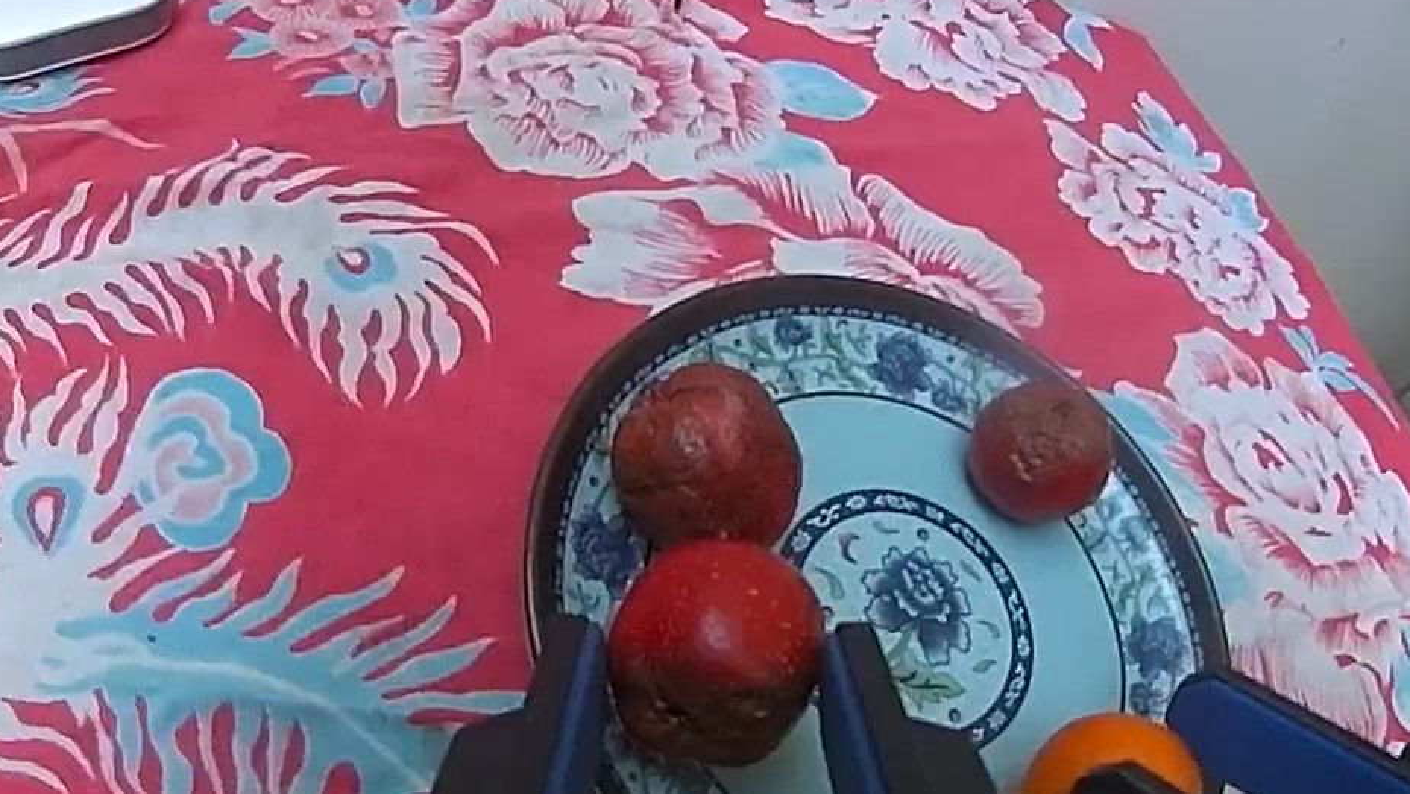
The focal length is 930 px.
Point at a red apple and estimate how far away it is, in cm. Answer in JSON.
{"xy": [712, 641], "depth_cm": 11.7}
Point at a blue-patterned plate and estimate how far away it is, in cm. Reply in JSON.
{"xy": [1008, 627], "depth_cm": 17.6}
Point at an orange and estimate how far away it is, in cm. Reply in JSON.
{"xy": [1092, 744], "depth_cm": 12.6}
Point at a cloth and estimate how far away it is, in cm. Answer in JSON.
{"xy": [122, 407], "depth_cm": 14.8}
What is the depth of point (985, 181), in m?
0.280
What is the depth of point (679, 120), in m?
0.247
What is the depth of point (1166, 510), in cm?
19.4
